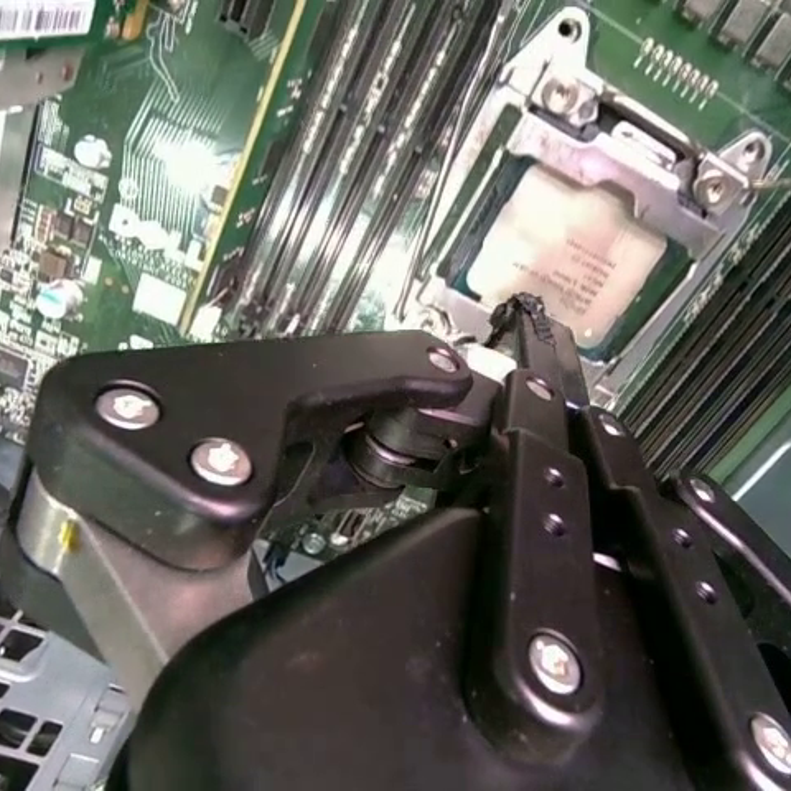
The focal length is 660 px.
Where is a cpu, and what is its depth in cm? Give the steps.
Position in the image: (592, 264)
Endpoints: (498, 217), (633, 299)
Span in pixels = sqrt((633 - 498)^2 + (299 - 217)^2) = 158 px
True span: about 4.4 cm
Depth = focal length * true span / span in pixels = 660 * 4.4 / 158 = 18.4 cm
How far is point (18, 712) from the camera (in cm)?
21.3
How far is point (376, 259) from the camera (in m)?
0.181
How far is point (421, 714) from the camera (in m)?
0.061
